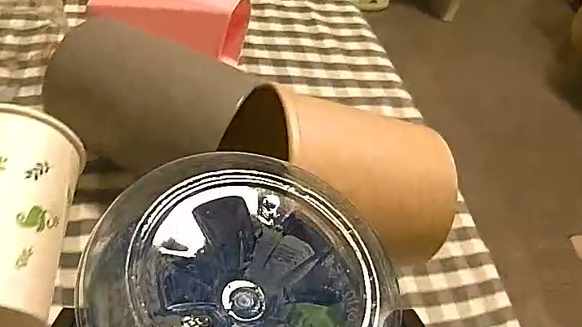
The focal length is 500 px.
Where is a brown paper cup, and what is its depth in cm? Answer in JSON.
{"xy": [393, 168], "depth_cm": 20.4}
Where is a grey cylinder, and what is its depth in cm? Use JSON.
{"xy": [144, 102], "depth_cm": 22.5}
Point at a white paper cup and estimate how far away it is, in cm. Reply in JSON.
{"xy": [12, 164], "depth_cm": 18.6}
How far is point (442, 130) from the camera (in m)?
1.18
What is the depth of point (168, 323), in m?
0.10
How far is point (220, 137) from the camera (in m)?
0.22
